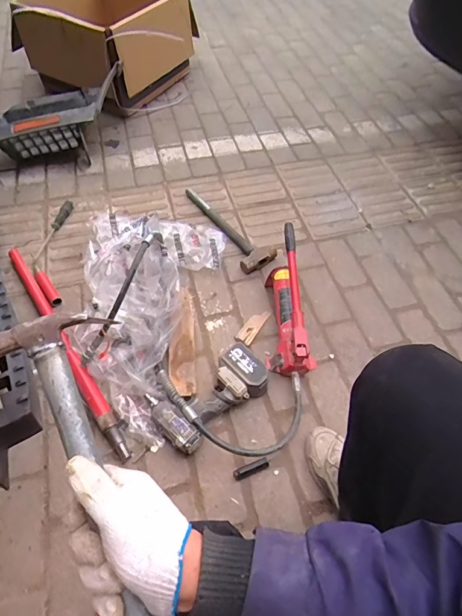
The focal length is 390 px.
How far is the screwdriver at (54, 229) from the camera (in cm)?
120.4
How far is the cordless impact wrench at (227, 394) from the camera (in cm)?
88.4
